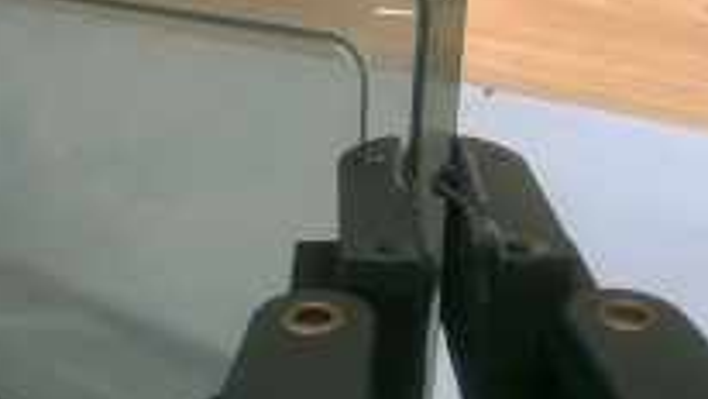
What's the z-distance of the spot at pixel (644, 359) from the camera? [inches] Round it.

3 in

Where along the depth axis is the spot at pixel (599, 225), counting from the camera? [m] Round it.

0.22 m

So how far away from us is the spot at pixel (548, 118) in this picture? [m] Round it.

0.25 m

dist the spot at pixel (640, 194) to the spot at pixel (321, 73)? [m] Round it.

0.13 m

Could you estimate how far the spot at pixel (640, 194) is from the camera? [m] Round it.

0.22 m

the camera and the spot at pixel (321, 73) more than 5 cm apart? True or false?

True

